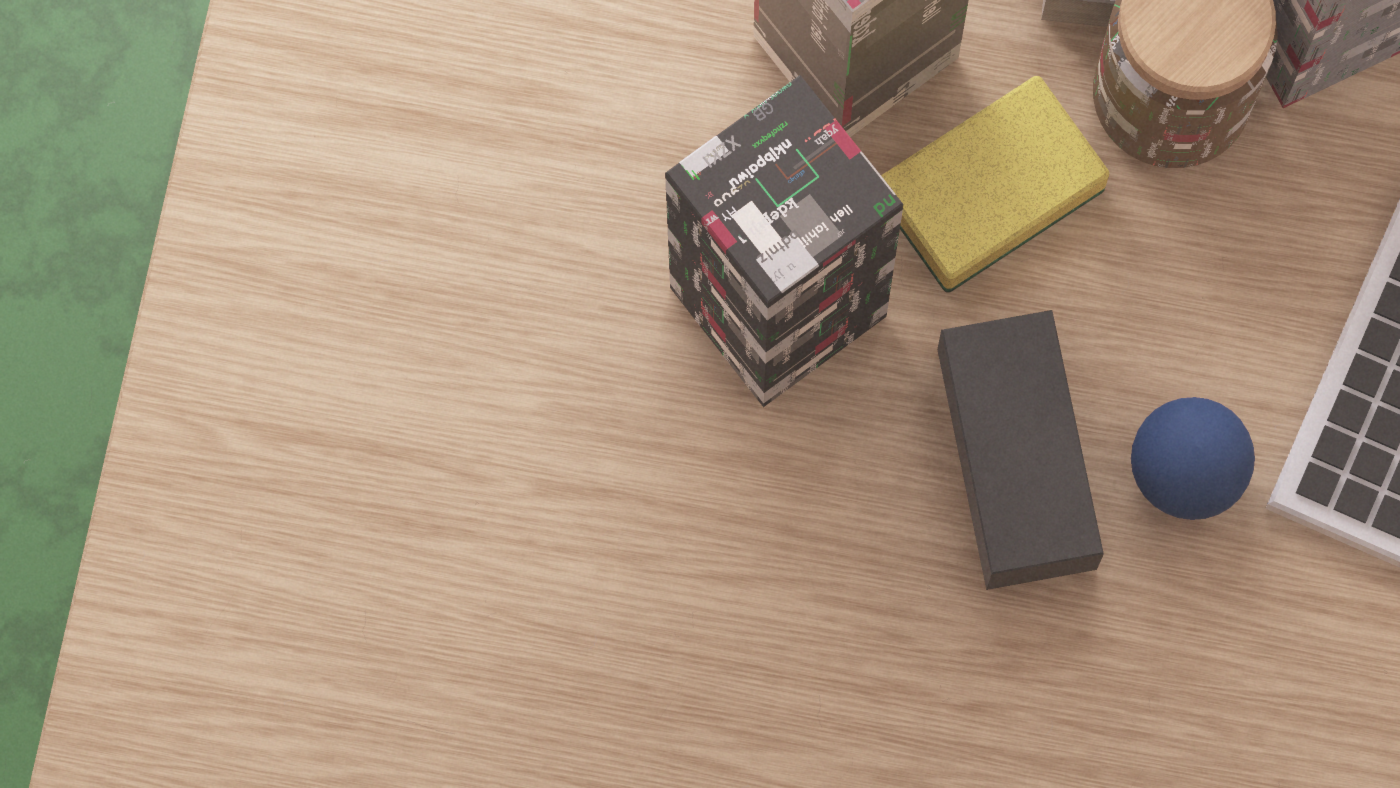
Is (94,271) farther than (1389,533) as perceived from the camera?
Yes

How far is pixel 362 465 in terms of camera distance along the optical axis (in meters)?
1.96

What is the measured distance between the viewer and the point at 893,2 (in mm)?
1839

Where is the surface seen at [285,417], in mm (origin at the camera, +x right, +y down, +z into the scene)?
(-195, 11, 1966)

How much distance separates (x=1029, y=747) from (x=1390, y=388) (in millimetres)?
238

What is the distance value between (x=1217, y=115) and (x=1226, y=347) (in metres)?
0.12

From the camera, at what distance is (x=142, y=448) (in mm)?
1962

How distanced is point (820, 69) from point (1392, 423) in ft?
1.03

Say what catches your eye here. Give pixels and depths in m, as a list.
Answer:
- sponge (995, 183): 1.963 m
- box (1019, 450): 1.921 m

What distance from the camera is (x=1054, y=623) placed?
6.367 ft

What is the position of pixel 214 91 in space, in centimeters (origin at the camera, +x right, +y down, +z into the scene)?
(-23.3, -14.5, 200.4)

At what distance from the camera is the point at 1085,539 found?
1.91 meters

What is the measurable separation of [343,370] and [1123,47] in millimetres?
396

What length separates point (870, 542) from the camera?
6.398 feet

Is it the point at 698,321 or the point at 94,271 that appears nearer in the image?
the point at 698,321

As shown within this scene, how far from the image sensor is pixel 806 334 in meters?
1.89

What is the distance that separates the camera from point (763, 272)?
1.78 m
